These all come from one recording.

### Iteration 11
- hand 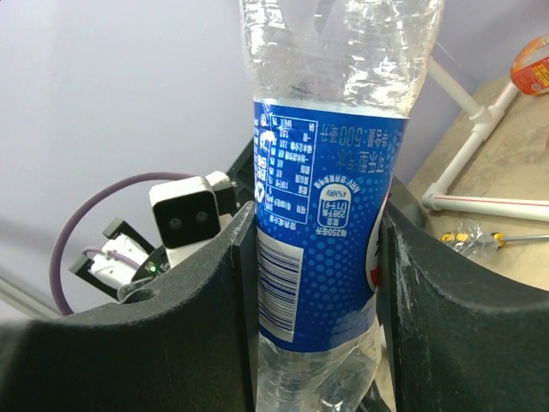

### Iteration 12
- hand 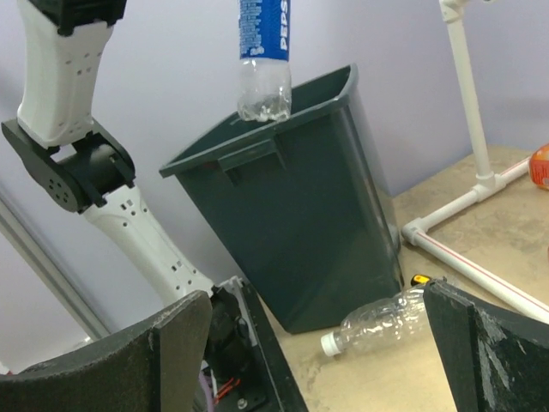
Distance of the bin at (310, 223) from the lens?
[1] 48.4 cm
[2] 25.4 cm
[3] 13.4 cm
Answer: [1]
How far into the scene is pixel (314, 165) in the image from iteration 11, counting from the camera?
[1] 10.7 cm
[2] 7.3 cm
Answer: [1]
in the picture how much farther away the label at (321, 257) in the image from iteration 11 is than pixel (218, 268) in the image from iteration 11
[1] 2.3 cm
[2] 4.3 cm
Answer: [1]
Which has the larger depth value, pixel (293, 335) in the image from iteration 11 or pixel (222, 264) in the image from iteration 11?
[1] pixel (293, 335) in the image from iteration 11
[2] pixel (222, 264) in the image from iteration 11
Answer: [1]
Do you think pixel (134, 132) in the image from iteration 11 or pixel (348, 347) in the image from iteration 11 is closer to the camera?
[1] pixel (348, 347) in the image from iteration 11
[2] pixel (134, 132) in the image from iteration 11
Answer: [1]
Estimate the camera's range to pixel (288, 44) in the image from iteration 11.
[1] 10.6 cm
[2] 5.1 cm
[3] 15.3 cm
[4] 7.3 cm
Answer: [1]
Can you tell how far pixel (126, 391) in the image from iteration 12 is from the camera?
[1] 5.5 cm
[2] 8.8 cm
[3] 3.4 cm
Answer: [2]
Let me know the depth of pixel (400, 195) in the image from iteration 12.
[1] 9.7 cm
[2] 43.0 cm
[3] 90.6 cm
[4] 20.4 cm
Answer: [3]
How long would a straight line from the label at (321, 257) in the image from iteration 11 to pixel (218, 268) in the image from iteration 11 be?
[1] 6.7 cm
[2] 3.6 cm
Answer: [2]
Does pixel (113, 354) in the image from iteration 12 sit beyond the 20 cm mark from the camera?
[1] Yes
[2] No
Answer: [2]
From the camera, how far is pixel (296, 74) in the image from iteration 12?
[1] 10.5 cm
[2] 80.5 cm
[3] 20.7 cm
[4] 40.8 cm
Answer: [2]
